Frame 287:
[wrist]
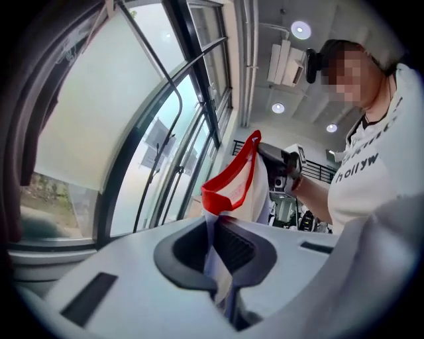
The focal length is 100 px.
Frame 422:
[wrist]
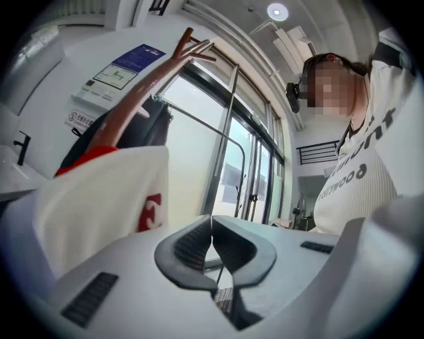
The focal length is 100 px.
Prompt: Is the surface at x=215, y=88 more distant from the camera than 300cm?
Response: No

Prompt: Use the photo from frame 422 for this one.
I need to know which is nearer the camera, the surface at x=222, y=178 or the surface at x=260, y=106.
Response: The surface at x=222, y=178

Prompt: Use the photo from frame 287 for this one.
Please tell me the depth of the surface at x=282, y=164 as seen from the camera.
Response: 21.9cm

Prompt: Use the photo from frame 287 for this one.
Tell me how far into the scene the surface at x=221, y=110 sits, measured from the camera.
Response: 265.0cm

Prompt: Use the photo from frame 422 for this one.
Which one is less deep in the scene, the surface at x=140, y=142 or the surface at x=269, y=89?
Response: The surface at x=140, y=142

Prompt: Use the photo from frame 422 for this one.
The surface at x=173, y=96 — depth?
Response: 104.8cm

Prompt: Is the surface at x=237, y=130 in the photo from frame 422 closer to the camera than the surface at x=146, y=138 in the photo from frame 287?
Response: No

